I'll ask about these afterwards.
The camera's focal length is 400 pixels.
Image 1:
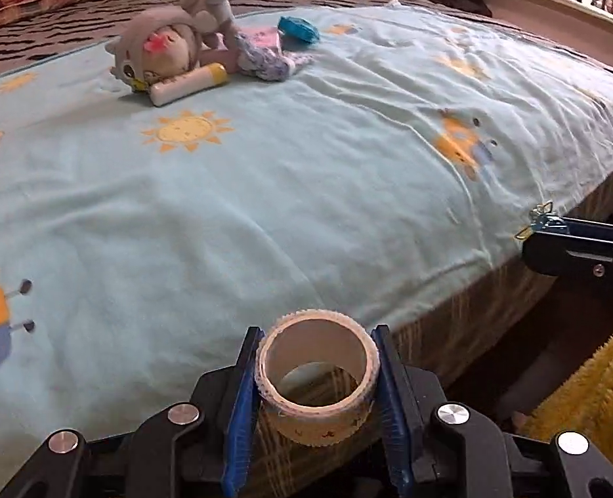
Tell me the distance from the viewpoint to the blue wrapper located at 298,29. 0.376 m
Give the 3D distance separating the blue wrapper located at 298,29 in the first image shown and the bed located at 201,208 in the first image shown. 0.286 m
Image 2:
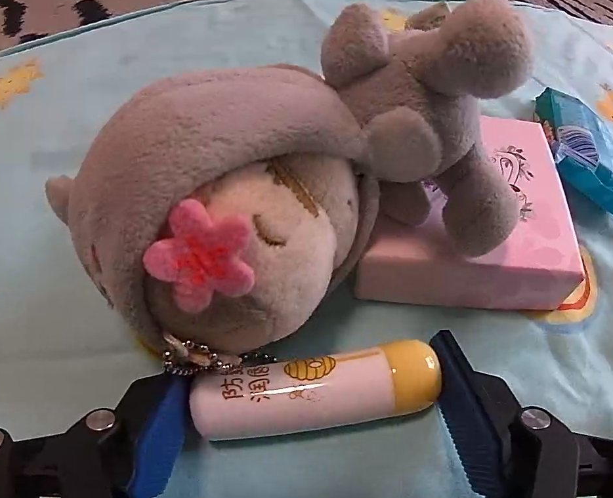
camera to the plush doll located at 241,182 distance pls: 0.071 m
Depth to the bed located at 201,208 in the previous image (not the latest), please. 0.183 m
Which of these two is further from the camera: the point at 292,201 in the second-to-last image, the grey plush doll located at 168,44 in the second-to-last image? the grey plush doll located at 168,44 in the second-to-last image
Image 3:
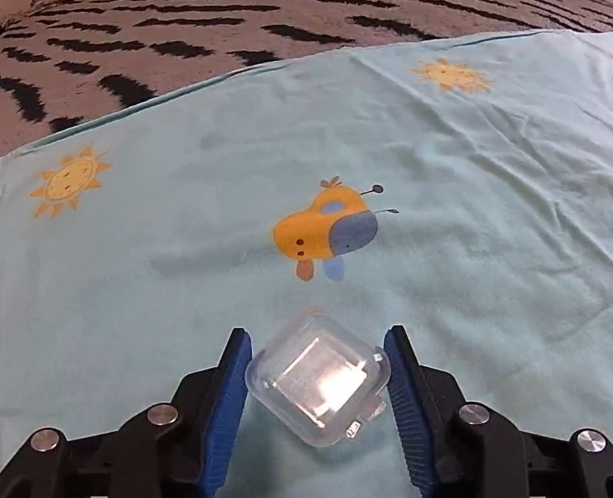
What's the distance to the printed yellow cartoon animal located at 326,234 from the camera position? 0.179 m
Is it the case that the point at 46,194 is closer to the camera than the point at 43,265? nope
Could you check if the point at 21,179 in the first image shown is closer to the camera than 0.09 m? nope
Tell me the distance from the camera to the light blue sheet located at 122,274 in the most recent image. 0.175 m
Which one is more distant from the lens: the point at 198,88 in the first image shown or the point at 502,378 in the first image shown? the point at 502,378 in the first image shown
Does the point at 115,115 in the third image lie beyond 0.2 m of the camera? yep
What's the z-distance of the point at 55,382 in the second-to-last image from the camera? 0.106 m
